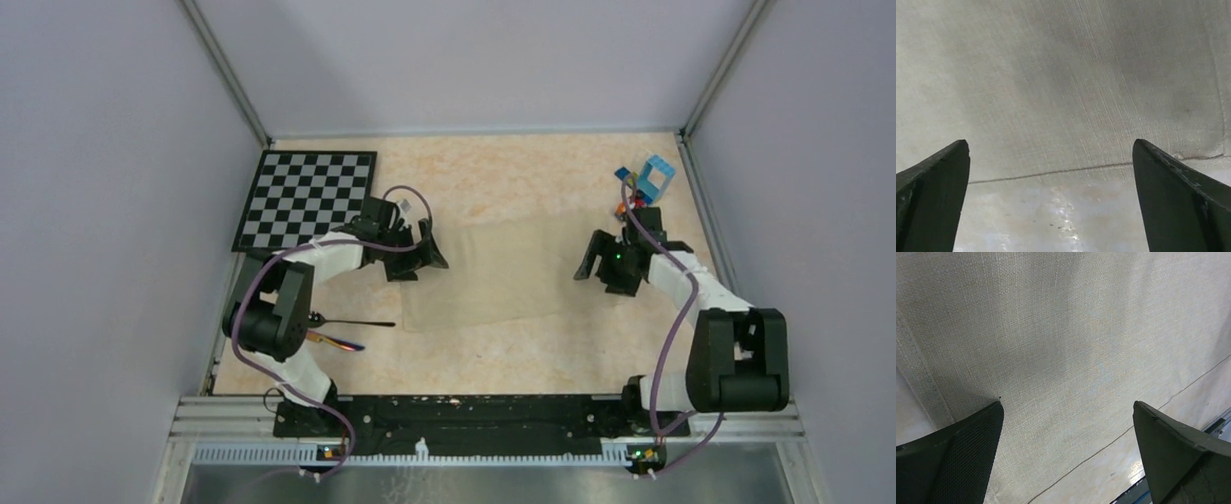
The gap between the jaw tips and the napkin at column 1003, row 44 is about 6 centimeters.
